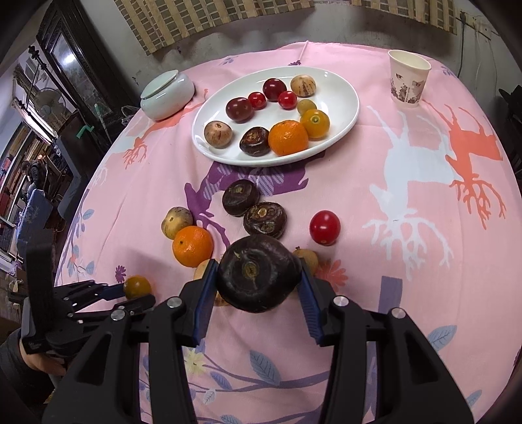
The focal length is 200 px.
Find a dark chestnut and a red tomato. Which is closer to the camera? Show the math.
Dark chestnut: at (241, 195), depth ≈ 21.4 cm
Red tomato: at (325, 224), depth ≈ 17.2 cm
Depths: 17.2 < 21.4
Closer to the camera: red tomato
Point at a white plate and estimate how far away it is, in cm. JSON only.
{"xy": [336, 98], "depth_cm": 26.1}
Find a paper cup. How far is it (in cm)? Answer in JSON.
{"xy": [406, 80], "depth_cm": 18.2}
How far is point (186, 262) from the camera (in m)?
0.192
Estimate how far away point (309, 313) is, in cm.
8.1
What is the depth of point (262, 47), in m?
0.749
